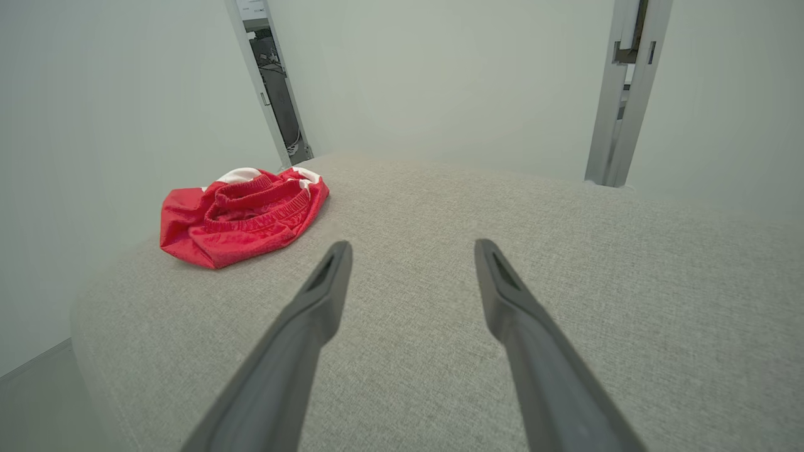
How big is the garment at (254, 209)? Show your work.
Actual size ≈ 19.9 cm
Endpoints: (159, 241), (326, 186)
Size in the image = √((326 - 159)² + (241 - 186)²) = 176 px
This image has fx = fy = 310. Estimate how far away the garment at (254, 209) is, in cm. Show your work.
Depth = focal length × actual size / size in the image = 310 × 19.9 / 176 = 35.1 cm
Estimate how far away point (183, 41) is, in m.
0.705
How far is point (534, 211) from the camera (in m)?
0.335
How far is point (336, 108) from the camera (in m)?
1.026
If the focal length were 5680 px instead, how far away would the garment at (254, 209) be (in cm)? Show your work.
Depth = focal length × actual size / size in the image = 5680 × 19.9 / 176 = 642.2 cm
